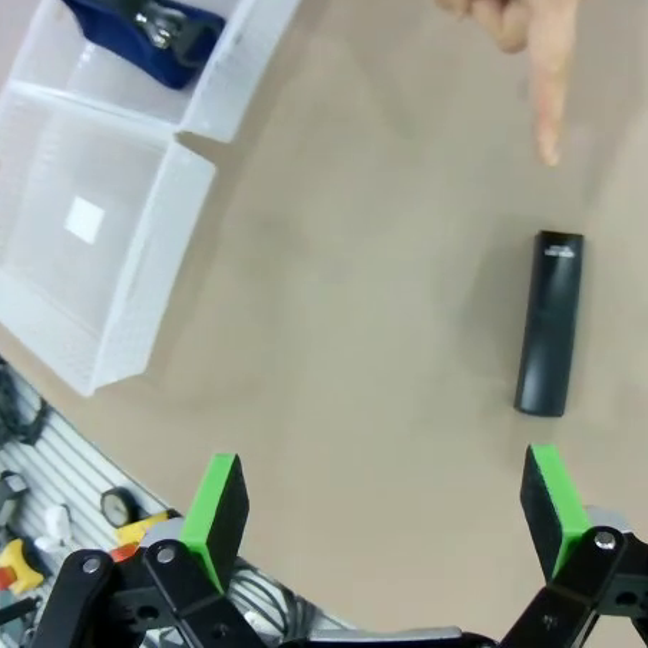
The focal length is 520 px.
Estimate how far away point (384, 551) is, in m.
0.37
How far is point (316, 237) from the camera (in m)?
0.38
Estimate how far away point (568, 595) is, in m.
0.08
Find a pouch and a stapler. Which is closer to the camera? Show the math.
Pouch: pixel (139, 25), depth ~ 33.0 cm
Stapler: pixel (549, 323), depth ~ 29.8 cm
Depths: 29.8 < 33.0
Closer to the camera: stapler
